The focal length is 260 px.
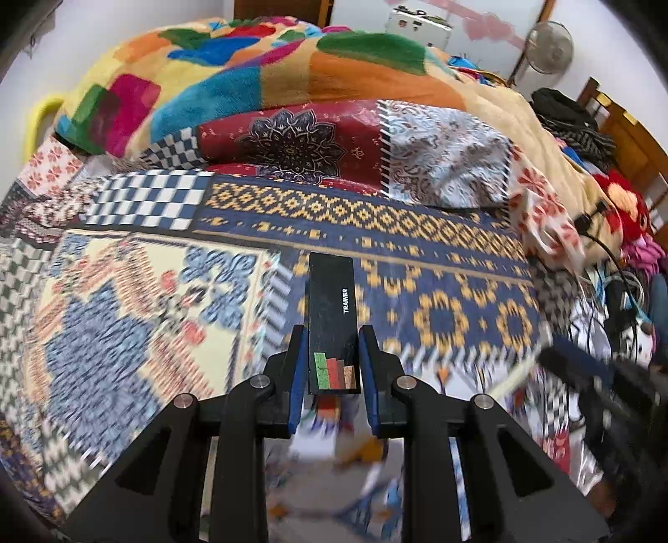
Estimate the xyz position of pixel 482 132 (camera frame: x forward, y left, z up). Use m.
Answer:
(0.227, -0.169, 0.156)

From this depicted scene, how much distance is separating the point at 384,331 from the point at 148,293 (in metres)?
0.155

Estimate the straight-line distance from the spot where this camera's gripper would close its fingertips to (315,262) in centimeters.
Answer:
4.1

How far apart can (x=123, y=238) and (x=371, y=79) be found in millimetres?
289

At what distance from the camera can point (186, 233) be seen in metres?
0.162

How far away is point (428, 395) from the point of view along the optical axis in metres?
0.070

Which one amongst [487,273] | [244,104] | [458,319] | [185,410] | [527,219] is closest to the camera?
[185,410]

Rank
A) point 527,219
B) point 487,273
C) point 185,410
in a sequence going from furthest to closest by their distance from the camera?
point 527,219 > point 487,273 > point 185,410

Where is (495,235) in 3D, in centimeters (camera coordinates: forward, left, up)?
(20.4, -15.1, 3.1)

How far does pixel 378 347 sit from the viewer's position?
9.9cm

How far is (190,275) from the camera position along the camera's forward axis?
148 millimetres

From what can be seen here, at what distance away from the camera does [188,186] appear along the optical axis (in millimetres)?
181

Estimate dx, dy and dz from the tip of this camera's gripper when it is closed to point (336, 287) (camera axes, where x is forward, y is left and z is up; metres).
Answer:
(0.004, -0.002, 0.025)

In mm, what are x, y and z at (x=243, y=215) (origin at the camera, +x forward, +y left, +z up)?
(175, 66, 39)

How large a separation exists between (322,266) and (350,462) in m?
0.112

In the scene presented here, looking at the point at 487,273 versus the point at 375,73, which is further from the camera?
the point at 375,73

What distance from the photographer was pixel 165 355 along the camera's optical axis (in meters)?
0.122

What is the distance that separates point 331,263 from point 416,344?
0.072 metres

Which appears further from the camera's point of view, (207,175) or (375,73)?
(375,73)

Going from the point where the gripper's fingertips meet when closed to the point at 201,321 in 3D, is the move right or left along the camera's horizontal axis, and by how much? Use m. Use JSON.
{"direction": "left", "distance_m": 0.079}

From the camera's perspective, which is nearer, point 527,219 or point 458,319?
point 458,319

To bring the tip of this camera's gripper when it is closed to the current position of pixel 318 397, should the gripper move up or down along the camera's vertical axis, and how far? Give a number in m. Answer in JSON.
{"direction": "down", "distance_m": 0.034}

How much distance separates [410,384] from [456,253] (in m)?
0.140

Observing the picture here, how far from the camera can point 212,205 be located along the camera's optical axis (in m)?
0.176

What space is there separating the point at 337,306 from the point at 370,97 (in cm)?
22.9

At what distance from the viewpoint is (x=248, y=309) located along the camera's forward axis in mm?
144

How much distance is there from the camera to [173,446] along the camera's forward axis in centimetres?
4.6
